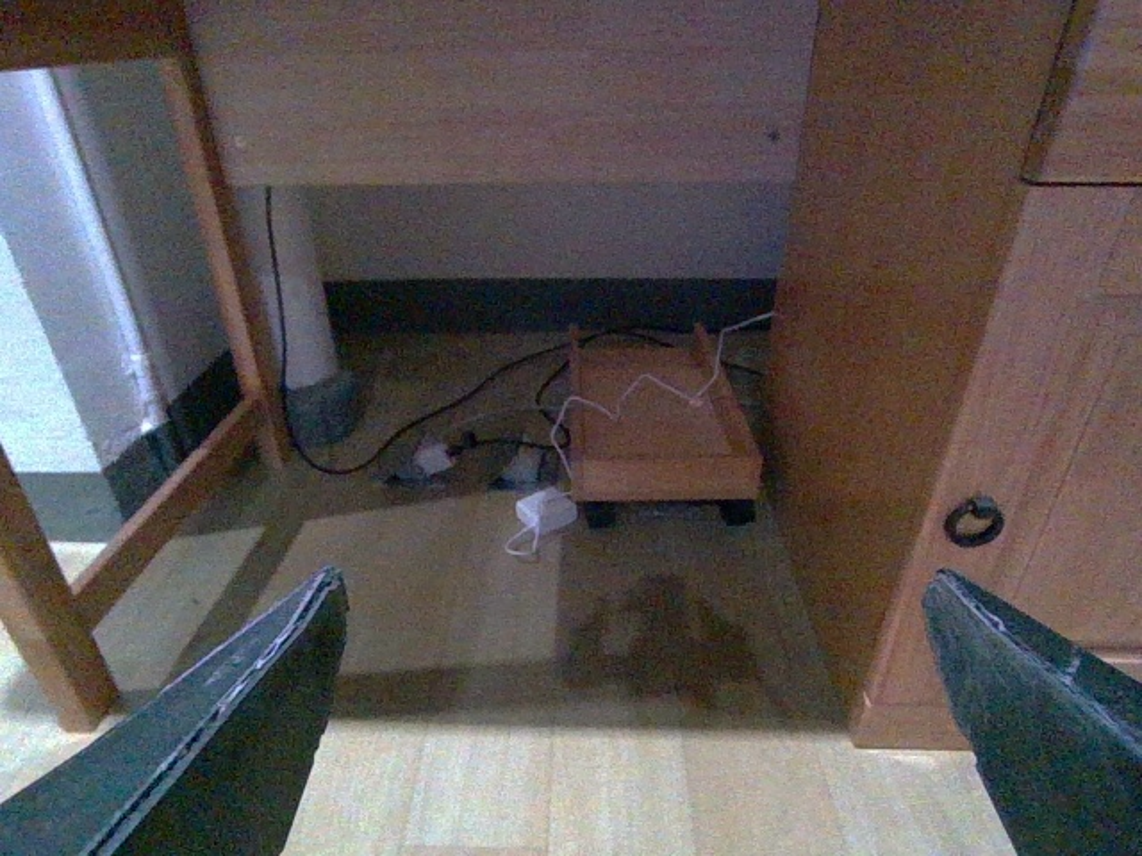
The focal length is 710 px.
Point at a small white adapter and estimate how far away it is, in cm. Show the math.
Location: (548, 509)
Opposite edges: (523, 522), (569, 499)
Size in pixels = sqrt((569 - 523)^2 + (522 - 499)^2) = 51 px
Real size: about 7.1 cm
Depth = focal length * real size / size in pixels = 710 * 7.1 / 51 = 98.8 cm
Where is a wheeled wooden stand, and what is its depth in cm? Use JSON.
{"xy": [671, 450], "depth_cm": 101.9}
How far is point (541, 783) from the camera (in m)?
0.652
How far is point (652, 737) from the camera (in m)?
0.692
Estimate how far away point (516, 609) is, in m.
0.840
